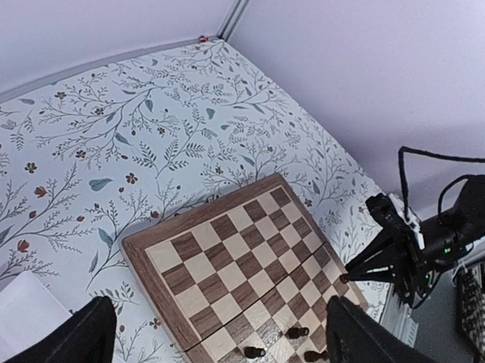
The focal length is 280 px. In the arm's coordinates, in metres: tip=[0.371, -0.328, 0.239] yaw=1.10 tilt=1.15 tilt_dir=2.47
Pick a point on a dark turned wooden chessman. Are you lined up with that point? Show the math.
Dark turned wooden chessman: at (251, 352)
Going straight down, the gripper lands at: (132, 339)
Gap right in the image ≈ 0.129 m
Gap up in the image ≈ -0.009 m
Image right, in the arm's axes = (cos(yaw), sin(yaw)) = (cos(1.10), sin(1.10)) = (0.454, 0.891)
Image up, in the arm's axes = (-sin(yaw), cos(yaw)) = (-0.891, 0.454)
Move = gap right · image right + gap up · image up = 0.129 · (0.454, 0.891) + (-0.009) · (-0.891, 0.454) = (0.067, 0.111) m
New position = tip + move = (0.371, -0.328) + (0.067, 0.111) = (0.438, -0.217) m
Length of the move = √(0.067² + 0.111²) = 0.130 m
Lined up (within 0.02 m)? 0.130 ≥ 0.02, so no
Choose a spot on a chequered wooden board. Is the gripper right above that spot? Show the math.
Chequered wooden board: at (247, 255)
Going straight down, the gripper lands at: (132, 339)
Gap right in the image ≈ 0.130 m
Gap up in the image ≈ 0.117 m
Image right, in the arm's axes = (cos(yaw), sin(yaw)) = (cos(1.10), sin(1.10)) = (0.454, 0.891)
Image up, in the arm's axes = (-sin(yaw), cos(yaw)) = (-0.891, 0.454)
Move = gap right · image right + gap up · image up = 0.130 · (0.454, 0.891) + 0.117 · (-0.891, 0.454) = (-0.045, 0.169) m
New position = tip + move = (0.371, -0.328) + (-0.045, 0.169) = (0.326, -0.159) m
Length of the move = √((-0.045)² + 0.169²) = 0.175 m
Lined up (within 0.02 m)? 0.175 ≥ 0.02, so no
